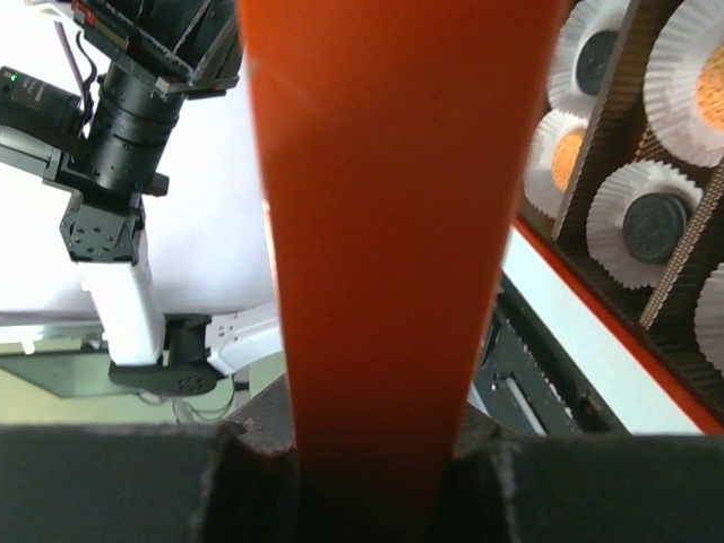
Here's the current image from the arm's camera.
Input: From the camera's point of view, is the lid at x=390, y=204 or the surface at x=66, y=284 farther away?
Output: surface at x=66, y=284
Input: From the camera's point of view, is the surface at x=492, y=161 or the surface at x=57, y=130 farther away?
Output: surface at x=57, y=130
Input: From the camera's point of view, is the surface at x=692, y=335 or the surface at x=2, y=253 farther away?
Output: surface at x=2, y=253
Input: From the camera's point of view, is the surface at x=284, y=88 or the surface at x=653, y=226 farther away?
Output: surface at x=653, y=226
